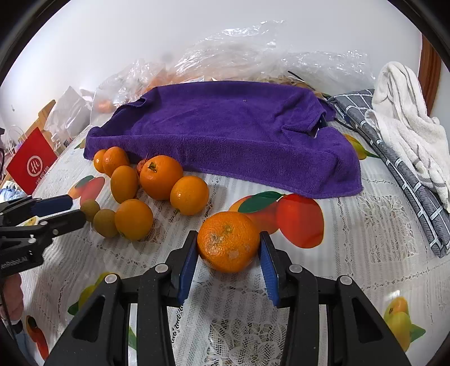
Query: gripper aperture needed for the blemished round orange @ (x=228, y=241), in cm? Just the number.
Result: 3.9
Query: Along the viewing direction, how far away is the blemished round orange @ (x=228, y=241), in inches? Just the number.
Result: 3.9
